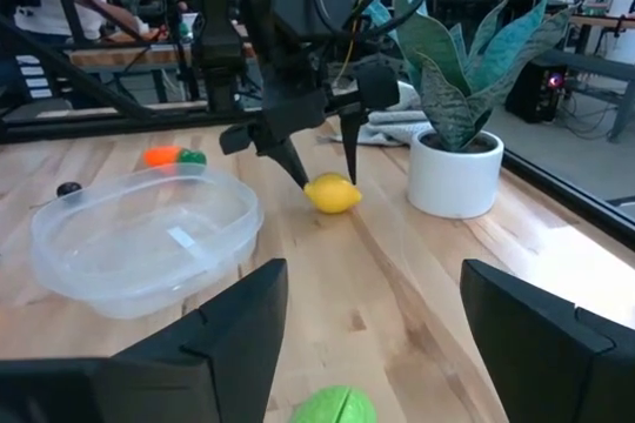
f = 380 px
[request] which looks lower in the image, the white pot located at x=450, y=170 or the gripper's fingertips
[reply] the gripper's fingertips
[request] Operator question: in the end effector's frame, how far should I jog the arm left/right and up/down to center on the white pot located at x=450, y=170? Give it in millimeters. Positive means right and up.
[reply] [93, -44]
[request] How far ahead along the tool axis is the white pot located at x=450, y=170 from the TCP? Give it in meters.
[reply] 0.281
